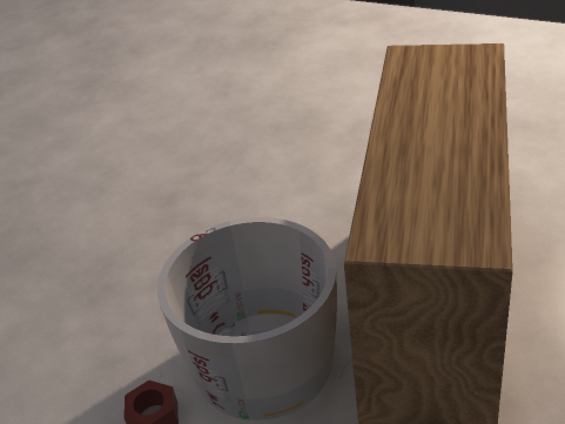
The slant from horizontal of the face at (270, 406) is 82°.
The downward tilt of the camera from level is 38°.
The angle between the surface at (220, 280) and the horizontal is 84°.
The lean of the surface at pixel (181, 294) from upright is 5°.
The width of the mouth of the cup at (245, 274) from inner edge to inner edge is 3 inches.
